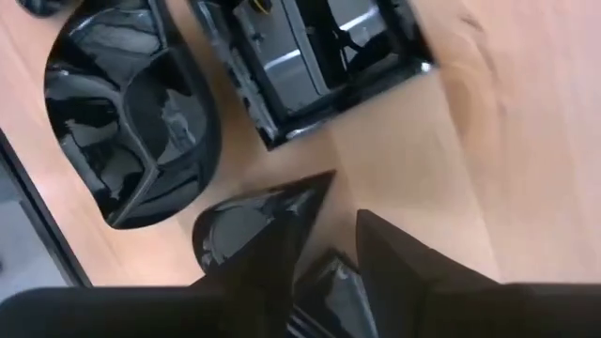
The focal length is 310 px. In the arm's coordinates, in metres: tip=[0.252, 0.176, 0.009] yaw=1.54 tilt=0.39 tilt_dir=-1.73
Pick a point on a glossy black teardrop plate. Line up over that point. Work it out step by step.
Glossy black teardrop plate: pixel (132, 111)
Where the gripper would land: (343, 202)
Gap right in the image ≈ -0.076 m
Gap up in the image ≈ 0.038 m
Image right, in the arm's axes = (cos(yaw), sin(yaw)) = (cos(1.54), sin(1.54)) = (0.031, 1.000)
Image up, in the arm's axes = (-sin(yaw), cos(yaw)) = (-1.000, 0.031)
Move = gap right × image right + gap up × image up = -0.076 × (0.031, 1.000) + 0.038 × (-1.000, 0.031) = (-0.040, -0.075) m
Target = tip + move = (0.252, 0.176) + (-0.040, -0.075) = (0.212, 0.101) m
Distance to move = √((-0.040)² + (-0.075)²) = 0.085 m
Lined up to begin with (within 0.02 m)? 0.085 ≥ 0.02, so no
